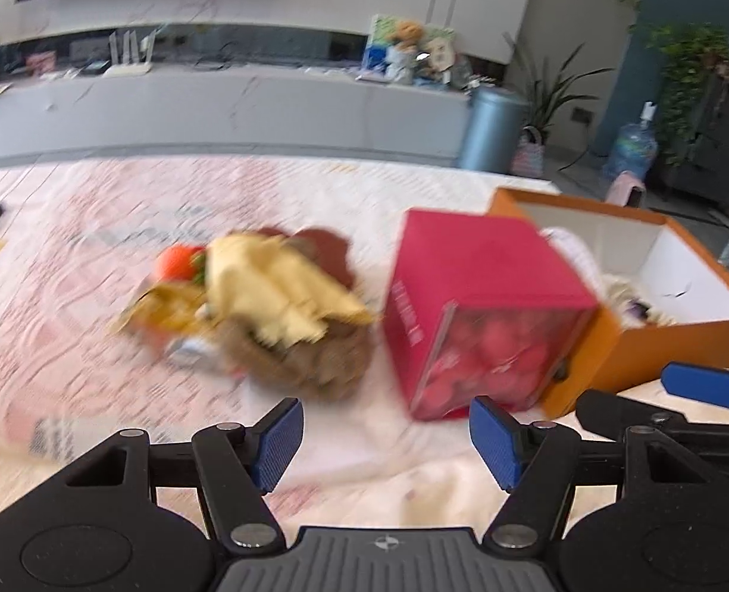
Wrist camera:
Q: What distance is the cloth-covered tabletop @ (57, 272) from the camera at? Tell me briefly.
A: Depth: 14.7 inches.
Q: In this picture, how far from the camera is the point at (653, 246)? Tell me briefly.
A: About 20.2 inches.
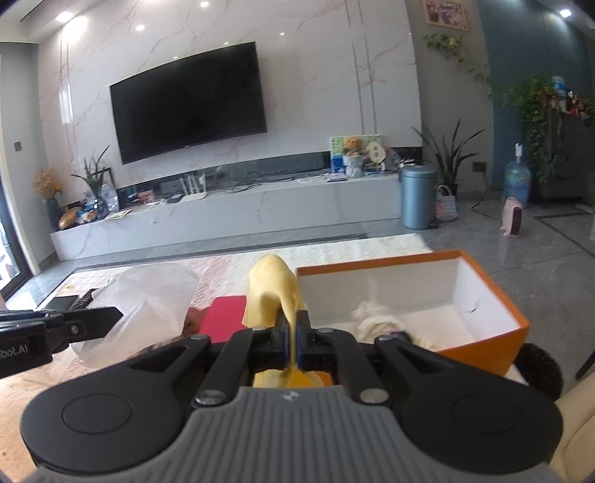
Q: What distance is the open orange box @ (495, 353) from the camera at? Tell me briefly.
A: Depth: 9.7 inches.
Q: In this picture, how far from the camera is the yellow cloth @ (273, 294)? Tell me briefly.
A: About 5.3 inches.
